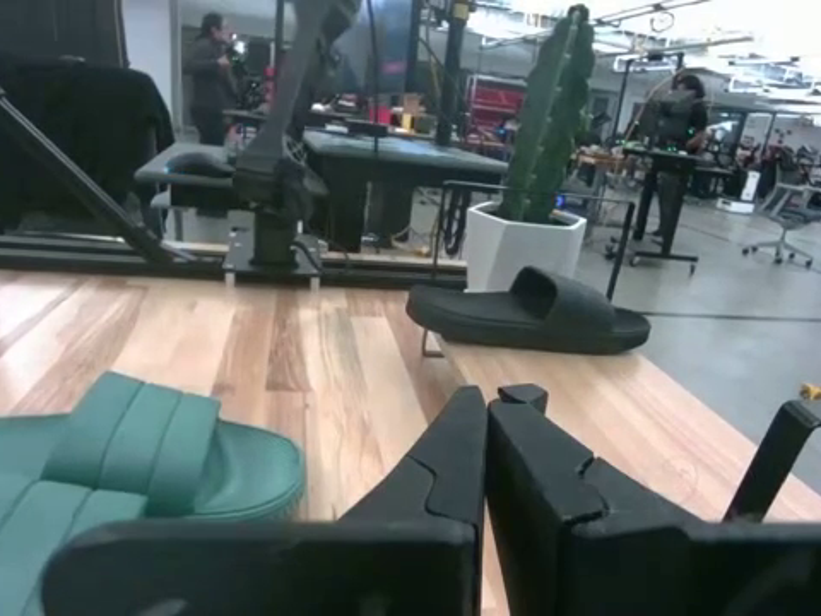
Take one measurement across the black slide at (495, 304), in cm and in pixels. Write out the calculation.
Physical span ~ 24.1 cm
Opposite edges: (409, 296), (647, 320)
Apparent span = sqrt((647 - 409)**2 + (320 - 296)**2) = 239 px
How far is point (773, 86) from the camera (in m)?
4.42
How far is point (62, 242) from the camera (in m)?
0.70
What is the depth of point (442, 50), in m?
1.63
